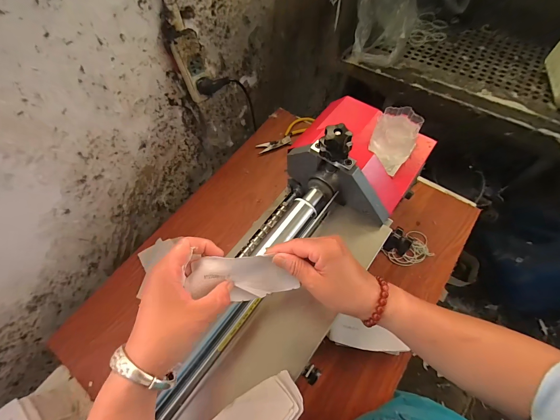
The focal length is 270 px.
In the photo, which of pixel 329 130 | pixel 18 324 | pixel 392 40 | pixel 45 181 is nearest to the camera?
pixel 329 130

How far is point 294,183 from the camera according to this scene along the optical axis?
21.18 inches

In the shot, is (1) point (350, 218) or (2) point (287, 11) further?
(2) point (287, 11)

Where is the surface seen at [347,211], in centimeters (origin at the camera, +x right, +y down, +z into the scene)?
(11.4, 0.2, 46.1)

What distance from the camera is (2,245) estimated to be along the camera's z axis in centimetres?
49.9

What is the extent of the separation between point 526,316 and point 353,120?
1223 millimetres

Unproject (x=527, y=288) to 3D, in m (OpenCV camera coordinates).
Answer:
(0.962, 0.307, 1.062)

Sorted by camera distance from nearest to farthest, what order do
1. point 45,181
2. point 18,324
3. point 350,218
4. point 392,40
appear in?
1. point 350,218
2. point 45,181
3. point 18,324
4. point 392,40

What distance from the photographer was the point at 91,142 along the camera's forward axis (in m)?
0.537

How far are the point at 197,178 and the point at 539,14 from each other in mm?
1119

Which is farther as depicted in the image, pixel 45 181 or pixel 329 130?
pixel 45 181

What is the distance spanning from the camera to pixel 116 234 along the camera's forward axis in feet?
2.307

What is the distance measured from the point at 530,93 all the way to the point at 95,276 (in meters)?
1.216

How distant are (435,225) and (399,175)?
229 mm

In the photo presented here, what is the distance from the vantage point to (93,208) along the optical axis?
617 mm

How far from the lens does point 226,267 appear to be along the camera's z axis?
0.294m

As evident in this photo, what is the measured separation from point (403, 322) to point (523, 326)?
1.291 meters

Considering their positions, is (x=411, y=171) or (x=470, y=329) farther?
(x=411, y=171)

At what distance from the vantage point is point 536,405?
25.3 cm

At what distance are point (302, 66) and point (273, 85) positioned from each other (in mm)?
172

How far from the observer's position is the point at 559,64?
2.144 ft

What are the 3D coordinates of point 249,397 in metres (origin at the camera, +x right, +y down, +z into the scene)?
(-0.038, 0.234, 0.341)

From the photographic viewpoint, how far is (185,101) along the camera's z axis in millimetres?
668
